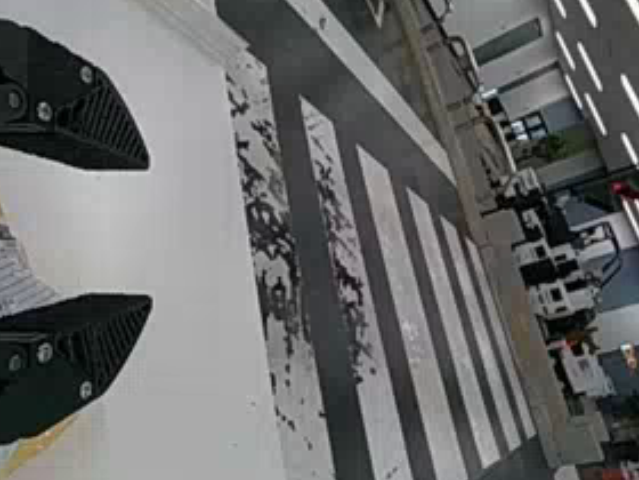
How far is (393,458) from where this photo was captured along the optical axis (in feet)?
7.770

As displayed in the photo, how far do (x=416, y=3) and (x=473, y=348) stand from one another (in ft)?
20.940

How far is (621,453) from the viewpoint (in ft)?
38.310

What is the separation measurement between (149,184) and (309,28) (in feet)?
10.972

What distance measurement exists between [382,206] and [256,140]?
4.828ft

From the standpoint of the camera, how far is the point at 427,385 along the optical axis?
309.0 cm

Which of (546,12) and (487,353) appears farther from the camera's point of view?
(546,12)

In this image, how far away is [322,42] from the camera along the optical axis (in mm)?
3599

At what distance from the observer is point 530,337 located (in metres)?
6.615

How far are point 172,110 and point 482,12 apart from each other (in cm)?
1177.6

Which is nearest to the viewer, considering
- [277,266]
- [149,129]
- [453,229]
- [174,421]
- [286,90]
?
[174,421]

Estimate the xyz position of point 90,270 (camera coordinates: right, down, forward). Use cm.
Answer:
(-17.0, 2.3, 36.3)

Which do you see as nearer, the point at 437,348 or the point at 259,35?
the point at 259,35

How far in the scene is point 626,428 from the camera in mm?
11752

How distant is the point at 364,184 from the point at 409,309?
0.886 m

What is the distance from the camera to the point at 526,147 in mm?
14264

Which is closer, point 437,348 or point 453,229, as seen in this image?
point 437,348

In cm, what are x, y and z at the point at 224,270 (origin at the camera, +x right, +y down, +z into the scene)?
(-9.6, 3.1, 50.1)

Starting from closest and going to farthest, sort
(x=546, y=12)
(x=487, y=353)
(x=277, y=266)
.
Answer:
(x=277, y=266) < (x=487, y=353) < (x=546, y=12)

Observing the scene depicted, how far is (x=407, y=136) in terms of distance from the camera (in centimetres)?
496.1

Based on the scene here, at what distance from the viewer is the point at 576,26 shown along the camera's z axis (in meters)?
9.619

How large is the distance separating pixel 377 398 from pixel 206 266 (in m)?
2.132

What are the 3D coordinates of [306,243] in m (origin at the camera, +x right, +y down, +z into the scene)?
(-0.061, 0.015, 2.327)
